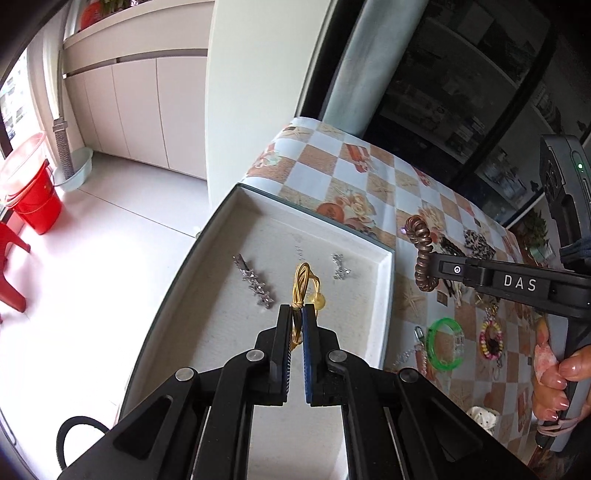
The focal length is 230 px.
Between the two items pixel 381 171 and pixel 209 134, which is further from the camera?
pixel 209 134

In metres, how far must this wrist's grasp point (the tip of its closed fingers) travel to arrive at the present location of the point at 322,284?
0.13

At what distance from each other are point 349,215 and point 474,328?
0.948 ft

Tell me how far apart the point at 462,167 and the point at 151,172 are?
147.8 centimetres

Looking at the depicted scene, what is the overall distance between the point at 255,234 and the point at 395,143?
2.805ft

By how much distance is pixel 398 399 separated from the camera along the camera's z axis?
2.22 inches

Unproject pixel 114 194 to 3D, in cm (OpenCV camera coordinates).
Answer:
(-93.5, -29.4, 85.1)

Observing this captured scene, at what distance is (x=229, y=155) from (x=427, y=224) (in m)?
0.58

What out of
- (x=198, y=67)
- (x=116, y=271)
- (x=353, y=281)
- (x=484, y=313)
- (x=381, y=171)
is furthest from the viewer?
(x=116, y=271)

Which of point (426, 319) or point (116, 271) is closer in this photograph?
point (426, 319)

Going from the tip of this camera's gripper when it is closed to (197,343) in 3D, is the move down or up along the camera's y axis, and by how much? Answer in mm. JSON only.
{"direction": "down", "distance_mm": 52}

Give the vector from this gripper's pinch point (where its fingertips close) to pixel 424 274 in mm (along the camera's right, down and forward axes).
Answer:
(97, -17, 26)

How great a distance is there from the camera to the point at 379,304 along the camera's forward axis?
24.9 cm

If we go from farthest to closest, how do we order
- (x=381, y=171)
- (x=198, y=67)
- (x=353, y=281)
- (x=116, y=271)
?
(x=116, y=271) → (x=198, y=67) → (x=381, y=171) → (x=353, y=281)

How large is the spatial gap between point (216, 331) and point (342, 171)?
1.064ft

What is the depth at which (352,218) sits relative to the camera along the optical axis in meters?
0.33

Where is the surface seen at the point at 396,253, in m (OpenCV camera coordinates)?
(0.145, 0.001, 0.316)

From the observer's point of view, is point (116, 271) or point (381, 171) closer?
point (381, 171)

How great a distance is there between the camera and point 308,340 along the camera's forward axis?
0.09 meters

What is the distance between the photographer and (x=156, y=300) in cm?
70.6

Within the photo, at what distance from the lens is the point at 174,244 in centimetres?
82.1

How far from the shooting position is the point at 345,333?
9.20 inches

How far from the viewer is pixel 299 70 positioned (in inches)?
15.03

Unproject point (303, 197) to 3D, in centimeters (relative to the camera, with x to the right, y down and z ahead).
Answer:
(0.8, -7.9, 32.3)

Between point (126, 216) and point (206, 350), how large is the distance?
0.97 m

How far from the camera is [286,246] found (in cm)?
26.7

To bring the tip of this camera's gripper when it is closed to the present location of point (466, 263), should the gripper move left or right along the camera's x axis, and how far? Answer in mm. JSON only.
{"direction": "right", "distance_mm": 120}
